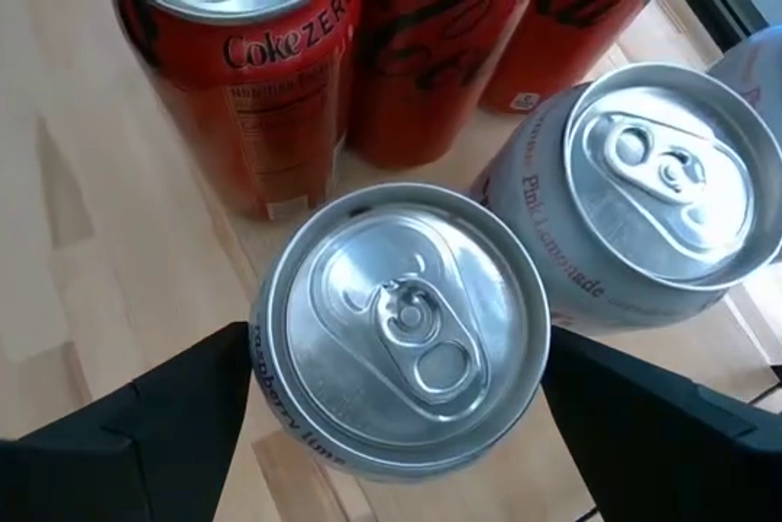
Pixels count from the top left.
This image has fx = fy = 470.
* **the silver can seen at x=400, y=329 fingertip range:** 21 millimeters
